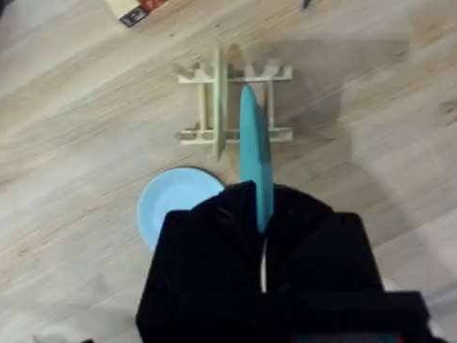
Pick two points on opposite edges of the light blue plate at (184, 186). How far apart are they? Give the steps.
Physical span ~ 10.4 cm
Edges: (139, 227), (203, 170)
Apparent span = sqrt((203 - 139)**2 + (227 - 170)**2) = 86 px
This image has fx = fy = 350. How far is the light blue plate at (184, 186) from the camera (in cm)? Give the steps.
Depth = focal length * physical span / apparent span = 350 * 10.4 / 86 = 42.3 cm
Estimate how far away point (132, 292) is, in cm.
43.1
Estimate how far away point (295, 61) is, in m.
0.394
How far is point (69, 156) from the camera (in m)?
0.418
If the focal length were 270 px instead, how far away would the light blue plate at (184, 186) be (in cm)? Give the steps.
Depth = focal length * physical span / apparent span = 270 * 10.4 / 86 = 32.7 cm
